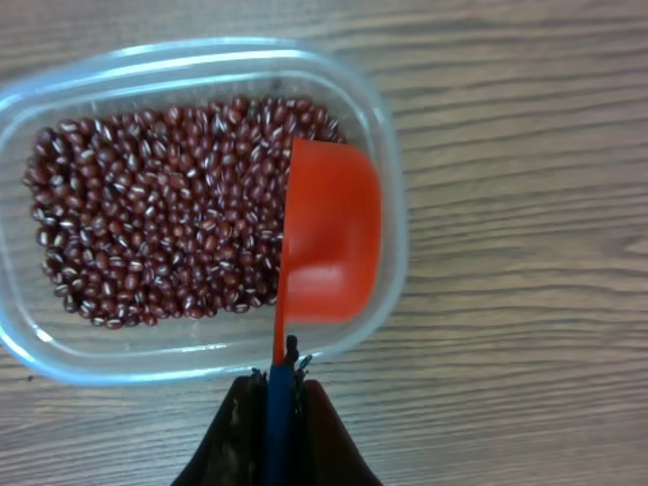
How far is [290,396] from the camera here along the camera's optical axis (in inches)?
3.21

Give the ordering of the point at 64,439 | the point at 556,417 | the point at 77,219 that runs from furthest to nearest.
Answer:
the point at 556,417 → the point at 64,439 → the point at 77,219

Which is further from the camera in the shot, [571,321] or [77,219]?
[571,321]

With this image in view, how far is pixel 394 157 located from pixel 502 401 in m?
0.15

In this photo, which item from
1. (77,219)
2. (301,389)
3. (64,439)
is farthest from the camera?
(64,439)

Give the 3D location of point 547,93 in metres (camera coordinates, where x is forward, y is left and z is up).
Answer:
(0.230, -0.113, 0.076)

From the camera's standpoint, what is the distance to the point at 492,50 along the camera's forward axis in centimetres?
22.3

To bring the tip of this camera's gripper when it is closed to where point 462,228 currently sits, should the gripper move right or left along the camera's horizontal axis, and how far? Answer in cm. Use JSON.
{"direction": "right", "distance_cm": 8.0}

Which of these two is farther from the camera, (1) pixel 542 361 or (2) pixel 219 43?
(1) pixel 542 361

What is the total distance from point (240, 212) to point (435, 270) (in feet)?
0.37

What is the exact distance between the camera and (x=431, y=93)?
0.22 meters

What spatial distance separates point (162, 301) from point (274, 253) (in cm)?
5.4

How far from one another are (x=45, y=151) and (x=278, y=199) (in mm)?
96

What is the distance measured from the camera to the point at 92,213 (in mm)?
178

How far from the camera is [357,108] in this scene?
216mm

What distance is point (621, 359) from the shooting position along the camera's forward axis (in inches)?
10.31

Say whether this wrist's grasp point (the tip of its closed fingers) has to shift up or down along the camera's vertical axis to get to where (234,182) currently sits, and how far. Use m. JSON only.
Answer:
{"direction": "up", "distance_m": 0.061}

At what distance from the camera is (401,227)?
228 millimetres

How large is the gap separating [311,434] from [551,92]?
0.743 ft

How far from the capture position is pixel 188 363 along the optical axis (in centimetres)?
23.7

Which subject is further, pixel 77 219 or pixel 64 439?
pixel 64 439

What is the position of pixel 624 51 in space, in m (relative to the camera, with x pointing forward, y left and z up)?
(0.230, -0.150, 0.096)

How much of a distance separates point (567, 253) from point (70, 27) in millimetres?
281

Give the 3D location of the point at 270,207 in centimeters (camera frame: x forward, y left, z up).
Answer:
(19.3, 2.4, 1.6)

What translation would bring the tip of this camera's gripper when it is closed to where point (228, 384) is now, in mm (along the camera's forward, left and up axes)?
(147, 46, -45)

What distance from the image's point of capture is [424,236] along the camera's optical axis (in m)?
0.24

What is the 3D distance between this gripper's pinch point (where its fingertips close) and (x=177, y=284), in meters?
0.11
